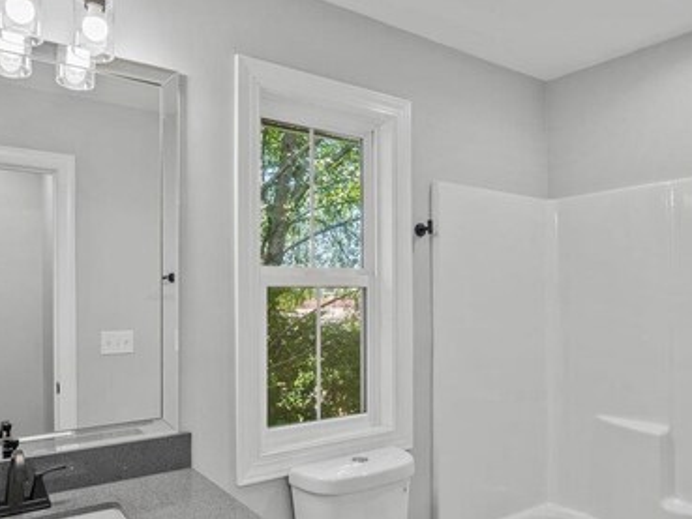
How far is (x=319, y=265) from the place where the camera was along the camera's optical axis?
221cm

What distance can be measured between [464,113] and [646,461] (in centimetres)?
164

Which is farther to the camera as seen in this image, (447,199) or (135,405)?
(447,199)

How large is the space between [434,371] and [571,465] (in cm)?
87

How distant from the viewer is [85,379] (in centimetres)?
161

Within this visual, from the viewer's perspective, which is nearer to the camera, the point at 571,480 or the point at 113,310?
the point at 113,310

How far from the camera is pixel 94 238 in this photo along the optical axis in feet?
5.38

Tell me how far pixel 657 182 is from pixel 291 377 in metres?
1.72

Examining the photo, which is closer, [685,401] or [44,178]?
[44,178]

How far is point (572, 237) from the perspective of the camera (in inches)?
107

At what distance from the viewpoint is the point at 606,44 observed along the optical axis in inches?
101

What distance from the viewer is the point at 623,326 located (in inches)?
98.5

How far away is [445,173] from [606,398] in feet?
3.96

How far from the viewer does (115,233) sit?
168cm

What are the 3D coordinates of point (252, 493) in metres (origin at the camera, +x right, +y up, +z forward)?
(-0.31, -0.77, 1.83)

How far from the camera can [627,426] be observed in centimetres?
243

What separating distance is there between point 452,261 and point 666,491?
125 centimetres

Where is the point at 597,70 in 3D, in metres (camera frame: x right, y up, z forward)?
(1.17, 0.88, 2.80)

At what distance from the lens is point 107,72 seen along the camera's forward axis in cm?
167

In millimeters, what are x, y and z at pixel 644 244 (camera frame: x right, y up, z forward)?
(1234, 57, 2455)

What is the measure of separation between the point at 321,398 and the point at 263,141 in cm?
98
